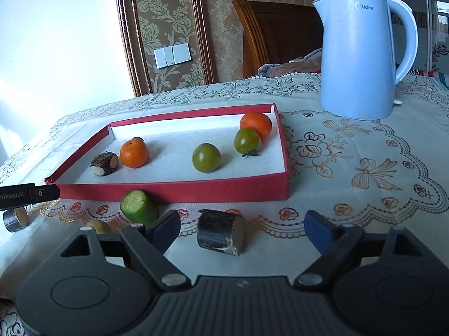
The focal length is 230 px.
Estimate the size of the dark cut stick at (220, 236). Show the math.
Physical span ≈ 3.2 cm
Opposite edges: (218, 252), (224, 211)
Span in pixels = sqrt((224 - 218)^2 + (252 - 211)^2) = 41 px
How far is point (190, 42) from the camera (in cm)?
98.9
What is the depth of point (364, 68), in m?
0.330
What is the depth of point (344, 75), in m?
0.353
